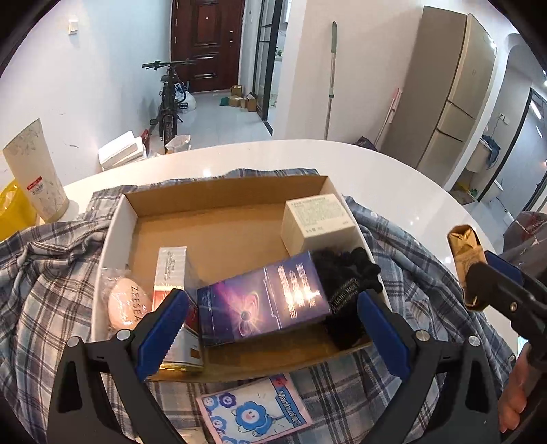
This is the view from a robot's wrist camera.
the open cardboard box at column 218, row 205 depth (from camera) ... 235 millimetres
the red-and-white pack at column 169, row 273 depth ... 129 millimetres
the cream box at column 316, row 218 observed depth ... 177 millimetres
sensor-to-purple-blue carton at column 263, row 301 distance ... 134 millimetres
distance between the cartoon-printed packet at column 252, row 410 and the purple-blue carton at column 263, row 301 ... 82 millimetres
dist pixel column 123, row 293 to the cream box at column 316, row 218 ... 167 millimetres
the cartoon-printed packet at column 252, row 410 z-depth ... 104 millimetres
